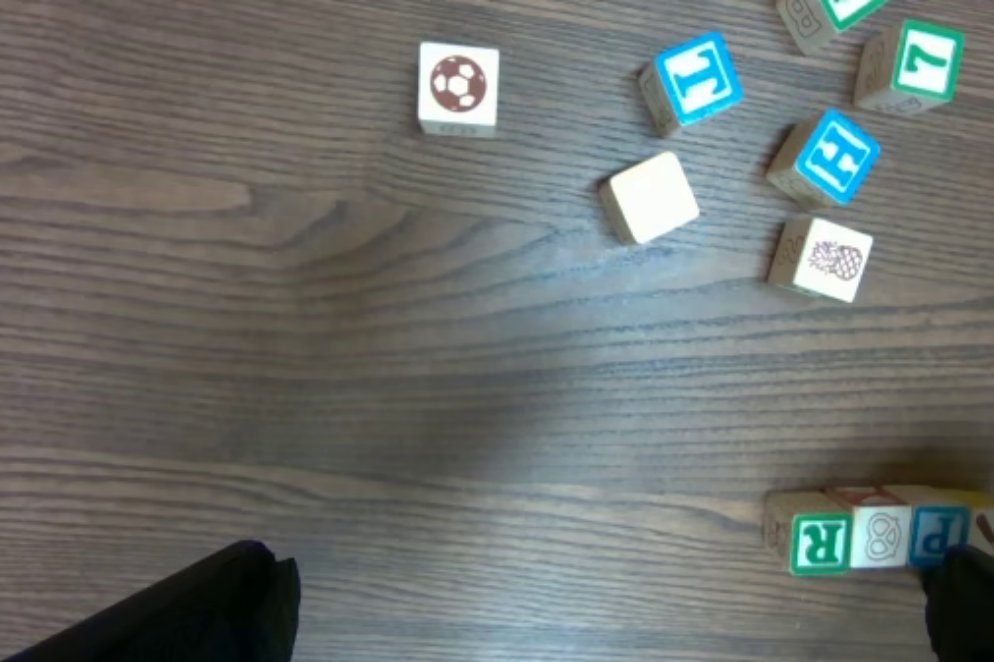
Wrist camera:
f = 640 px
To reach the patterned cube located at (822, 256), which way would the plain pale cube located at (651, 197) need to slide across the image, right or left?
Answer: right
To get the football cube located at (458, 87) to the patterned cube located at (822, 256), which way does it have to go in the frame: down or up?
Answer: down
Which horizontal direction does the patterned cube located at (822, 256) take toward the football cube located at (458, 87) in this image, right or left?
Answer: left
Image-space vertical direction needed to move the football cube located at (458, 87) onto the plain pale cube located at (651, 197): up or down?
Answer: down
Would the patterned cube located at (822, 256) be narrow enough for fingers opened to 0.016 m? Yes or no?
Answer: no
